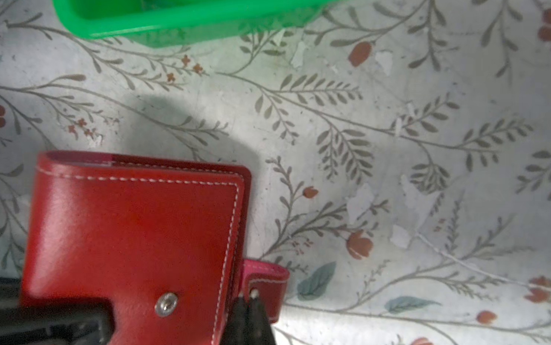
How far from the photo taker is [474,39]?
0.370 feet

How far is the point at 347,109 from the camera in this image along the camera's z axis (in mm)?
114

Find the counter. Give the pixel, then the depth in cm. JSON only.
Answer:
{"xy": [407, 125], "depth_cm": 11.6}

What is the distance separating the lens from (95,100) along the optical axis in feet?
0.36

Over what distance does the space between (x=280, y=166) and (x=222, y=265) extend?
1.88 inches

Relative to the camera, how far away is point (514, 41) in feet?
0.37

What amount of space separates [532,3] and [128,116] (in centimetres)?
17.7

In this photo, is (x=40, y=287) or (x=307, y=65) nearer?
(x=40, y=287)

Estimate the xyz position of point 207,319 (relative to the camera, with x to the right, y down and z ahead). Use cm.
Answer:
(-2.9, 5.8, 10.3)

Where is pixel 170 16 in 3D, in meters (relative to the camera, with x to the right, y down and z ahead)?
(-0.031, -0.043, 0.070)

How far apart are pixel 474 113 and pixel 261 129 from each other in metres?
0.09

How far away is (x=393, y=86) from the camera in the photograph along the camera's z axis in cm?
11.4

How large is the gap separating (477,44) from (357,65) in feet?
0.16

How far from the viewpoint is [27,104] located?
109 millimetres

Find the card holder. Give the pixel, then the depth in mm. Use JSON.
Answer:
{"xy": [129, 245], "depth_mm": 83}

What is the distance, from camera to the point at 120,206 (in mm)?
78

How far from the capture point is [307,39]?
0.11 metres

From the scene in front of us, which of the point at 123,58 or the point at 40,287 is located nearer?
the point at 40,287

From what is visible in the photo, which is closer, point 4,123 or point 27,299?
point 27,299

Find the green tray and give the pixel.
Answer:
(214, 25)
